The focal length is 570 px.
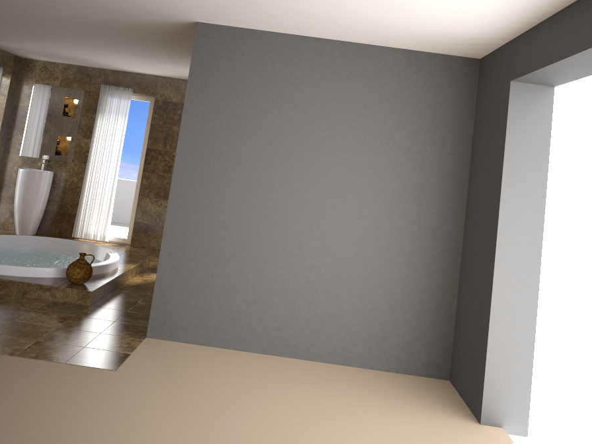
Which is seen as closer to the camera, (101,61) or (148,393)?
(148,393)

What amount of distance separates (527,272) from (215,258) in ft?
7.42

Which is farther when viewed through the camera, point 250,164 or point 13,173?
point 13,173

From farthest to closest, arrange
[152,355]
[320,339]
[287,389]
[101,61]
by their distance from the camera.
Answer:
[101,61]
[320,339]
[152,355]
[287,389]

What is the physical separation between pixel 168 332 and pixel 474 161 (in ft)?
8.84

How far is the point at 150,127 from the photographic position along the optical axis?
8.32 meters

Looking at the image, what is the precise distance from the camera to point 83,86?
325 inches

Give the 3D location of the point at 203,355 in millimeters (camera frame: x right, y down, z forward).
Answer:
(-670, 940, 4478)

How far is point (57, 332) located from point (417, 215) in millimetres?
2845

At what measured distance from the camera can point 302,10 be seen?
3.70 meters

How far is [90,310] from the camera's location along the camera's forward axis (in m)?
5.15

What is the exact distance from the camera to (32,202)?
8.02m

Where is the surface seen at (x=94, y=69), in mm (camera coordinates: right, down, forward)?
(-3011, -2227, 8244)

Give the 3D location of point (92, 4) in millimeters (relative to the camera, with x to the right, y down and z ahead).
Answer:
(-1643, -1712, 4339)

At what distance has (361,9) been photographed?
138 inches

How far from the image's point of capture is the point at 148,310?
539 cm

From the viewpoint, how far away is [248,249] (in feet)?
15.1

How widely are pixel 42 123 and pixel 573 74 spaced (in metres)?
7.38

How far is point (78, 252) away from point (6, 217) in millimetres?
2187

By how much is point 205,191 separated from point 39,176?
446 centimetres

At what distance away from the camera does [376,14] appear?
3565 mm

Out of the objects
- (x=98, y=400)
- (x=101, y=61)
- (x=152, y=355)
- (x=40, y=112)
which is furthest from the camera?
(x=40, y=112)

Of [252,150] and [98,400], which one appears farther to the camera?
[252,150]
